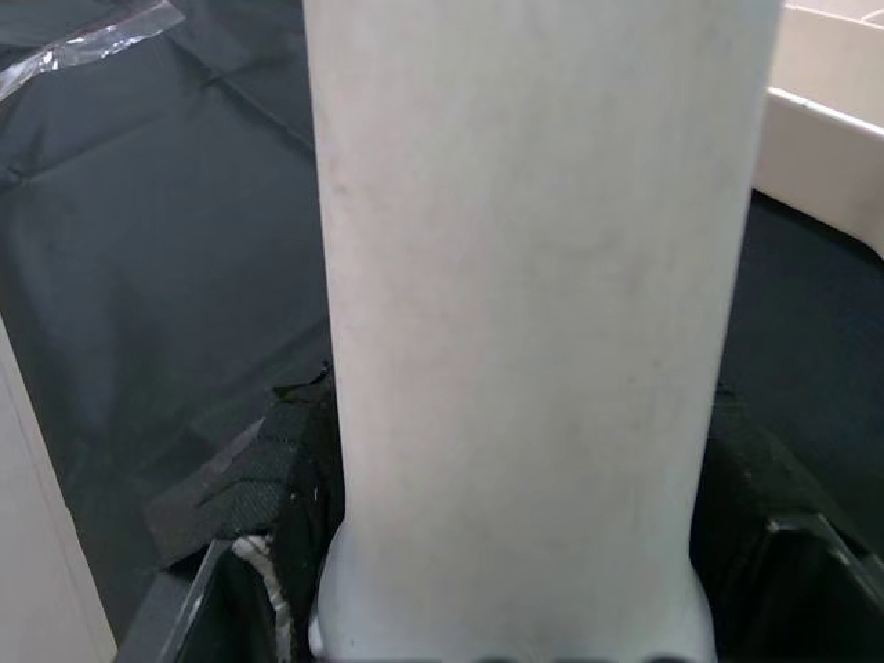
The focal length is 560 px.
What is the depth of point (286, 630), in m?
0.06
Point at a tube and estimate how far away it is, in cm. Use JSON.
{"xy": [524, 316], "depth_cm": 5.2}
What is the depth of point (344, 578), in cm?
6.4
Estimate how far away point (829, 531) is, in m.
0.06
